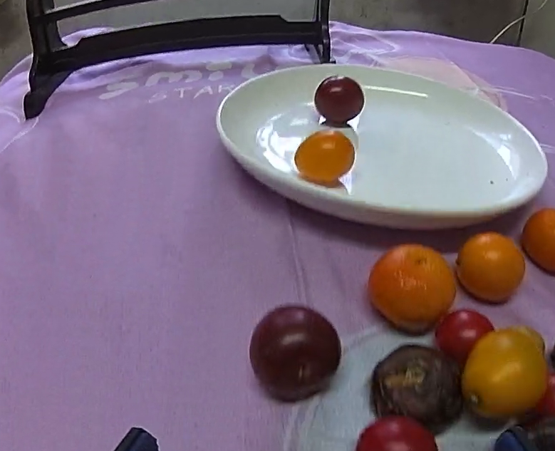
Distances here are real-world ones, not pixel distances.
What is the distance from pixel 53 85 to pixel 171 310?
0.424m

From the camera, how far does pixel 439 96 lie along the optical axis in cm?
39.9

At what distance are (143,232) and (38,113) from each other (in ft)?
0.993

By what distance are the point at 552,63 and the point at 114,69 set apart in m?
0.646

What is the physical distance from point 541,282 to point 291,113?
245 millimetres

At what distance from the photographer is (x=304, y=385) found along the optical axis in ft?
0.559

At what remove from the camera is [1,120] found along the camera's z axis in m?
0.433

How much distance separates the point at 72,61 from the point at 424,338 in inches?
20.35

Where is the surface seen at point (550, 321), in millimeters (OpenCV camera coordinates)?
(156, 49, 212)

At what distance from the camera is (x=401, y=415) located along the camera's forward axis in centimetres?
15.8

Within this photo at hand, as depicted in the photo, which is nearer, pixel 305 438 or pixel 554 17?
pixel 305 438

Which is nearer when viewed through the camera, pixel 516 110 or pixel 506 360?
pixel 506 360

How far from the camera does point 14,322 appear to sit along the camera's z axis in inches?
8.44

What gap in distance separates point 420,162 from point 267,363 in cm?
22.0

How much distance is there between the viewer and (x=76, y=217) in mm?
283

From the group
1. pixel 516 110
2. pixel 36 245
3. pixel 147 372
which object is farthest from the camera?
pixel 516 110

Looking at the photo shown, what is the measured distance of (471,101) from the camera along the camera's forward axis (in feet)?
1.253

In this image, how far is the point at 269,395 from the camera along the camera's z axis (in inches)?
7.20

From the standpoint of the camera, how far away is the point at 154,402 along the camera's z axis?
18.0cm

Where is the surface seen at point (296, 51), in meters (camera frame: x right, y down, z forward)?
(0.019, -0.225, 0.533)

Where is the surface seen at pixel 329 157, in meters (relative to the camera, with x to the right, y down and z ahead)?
(0.033, -0.045, 0.283)

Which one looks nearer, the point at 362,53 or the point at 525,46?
the point at 362,53

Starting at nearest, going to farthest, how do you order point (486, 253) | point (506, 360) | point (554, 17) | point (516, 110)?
point (506, 360) → point (486, 253) → point (516, 110) → point (554, 17)
